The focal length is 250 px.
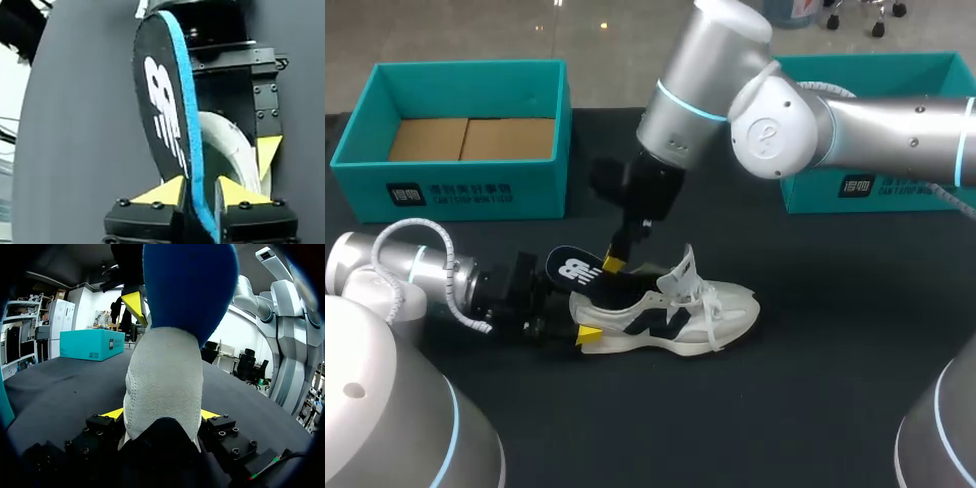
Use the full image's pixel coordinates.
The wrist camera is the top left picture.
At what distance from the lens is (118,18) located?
0.40 meters

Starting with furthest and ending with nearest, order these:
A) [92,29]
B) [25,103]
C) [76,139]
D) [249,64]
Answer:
[25,103], [92,29], [76,139], [249,64]

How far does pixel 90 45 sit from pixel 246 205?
0.40 meters

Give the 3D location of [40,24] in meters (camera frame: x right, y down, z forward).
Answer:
(-0.703, -0.507, 1.166)

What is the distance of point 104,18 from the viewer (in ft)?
1.37

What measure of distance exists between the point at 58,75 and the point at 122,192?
26.4cm

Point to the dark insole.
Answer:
(161, 98)

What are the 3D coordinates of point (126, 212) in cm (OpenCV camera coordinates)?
(-1.4, 3.4, 8.6)

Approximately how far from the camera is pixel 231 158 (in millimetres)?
147

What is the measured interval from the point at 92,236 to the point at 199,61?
0.26 meters

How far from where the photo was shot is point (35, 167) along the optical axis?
1.280 ft

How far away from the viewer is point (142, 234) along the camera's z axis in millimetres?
80

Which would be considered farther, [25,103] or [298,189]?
[25,103]

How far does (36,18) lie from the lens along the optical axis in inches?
44.97

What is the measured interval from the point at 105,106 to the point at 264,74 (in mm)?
231

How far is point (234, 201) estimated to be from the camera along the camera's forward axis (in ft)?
0.29

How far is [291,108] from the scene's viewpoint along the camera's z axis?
0.22m

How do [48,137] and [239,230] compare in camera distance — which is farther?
[48,137]
